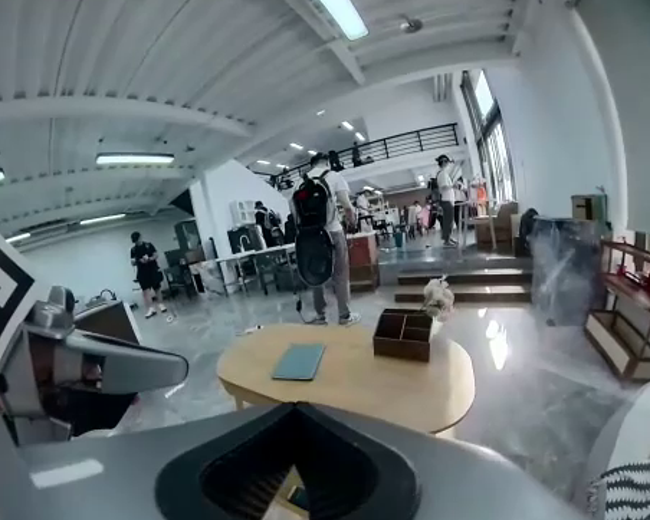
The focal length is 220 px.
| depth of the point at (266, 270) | 3735 millimeters |
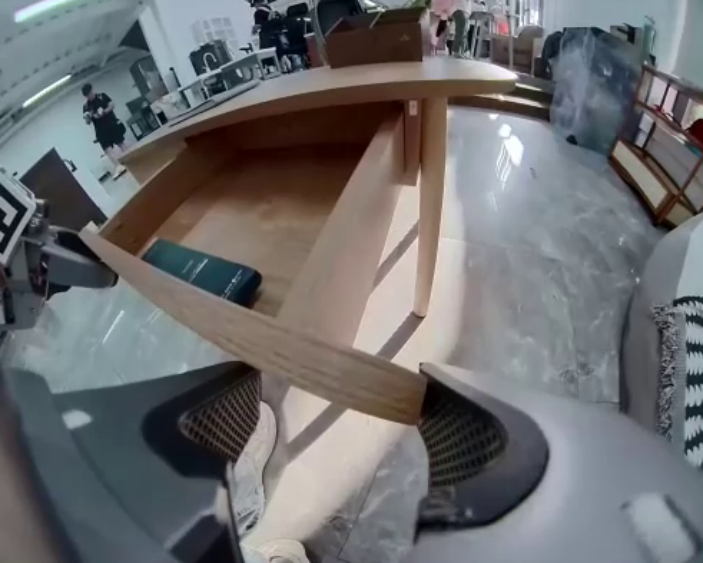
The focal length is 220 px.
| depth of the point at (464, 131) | 1045 millimeters |
